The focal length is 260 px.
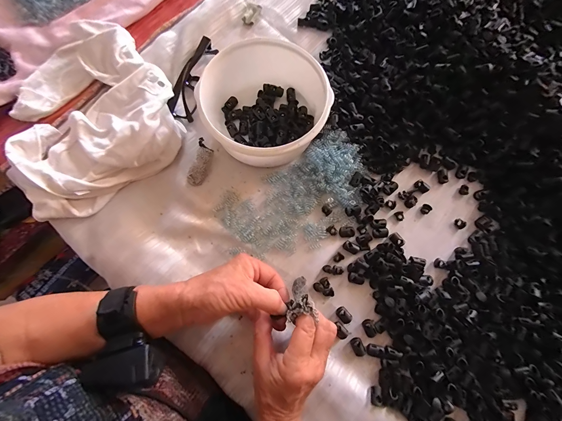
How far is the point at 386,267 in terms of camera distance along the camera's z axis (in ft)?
1.086

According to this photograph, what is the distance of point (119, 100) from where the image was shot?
1.187ft

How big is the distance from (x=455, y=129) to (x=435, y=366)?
1.020 ft

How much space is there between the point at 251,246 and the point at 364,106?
25.4 cm

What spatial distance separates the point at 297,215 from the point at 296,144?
0.320 ft

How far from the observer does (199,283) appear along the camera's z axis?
265mm

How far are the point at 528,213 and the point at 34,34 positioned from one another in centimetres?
79.4

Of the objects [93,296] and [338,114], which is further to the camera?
[338,114]

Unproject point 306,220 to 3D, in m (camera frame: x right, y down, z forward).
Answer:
(0.035, 0.014, 0.359)

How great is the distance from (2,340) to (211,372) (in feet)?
0.663

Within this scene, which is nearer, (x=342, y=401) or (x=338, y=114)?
(x=342, y=401)

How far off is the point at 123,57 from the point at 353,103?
1.135ft

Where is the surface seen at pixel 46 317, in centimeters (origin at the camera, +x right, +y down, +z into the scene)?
(-22.2, 10.2, 24.9)

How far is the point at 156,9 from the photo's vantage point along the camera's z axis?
1.444 feet

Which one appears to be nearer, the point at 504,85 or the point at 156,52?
the point at 504,85

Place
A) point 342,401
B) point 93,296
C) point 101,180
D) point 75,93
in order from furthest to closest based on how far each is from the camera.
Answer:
point 75,93, point 101,180, point 342,401, point 93,296

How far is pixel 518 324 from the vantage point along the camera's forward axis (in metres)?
0.316

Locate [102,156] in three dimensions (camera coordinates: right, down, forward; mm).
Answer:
(-226, -69, 333)

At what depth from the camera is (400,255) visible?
34.7 centimetres

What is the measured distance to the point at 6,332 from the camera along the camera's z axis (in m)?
0.238

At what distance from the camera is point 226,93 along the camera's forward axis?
378 mm

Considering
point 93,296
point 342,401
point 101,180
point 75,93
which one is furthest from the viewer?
point 75,93

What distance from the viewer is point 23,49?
0.425m
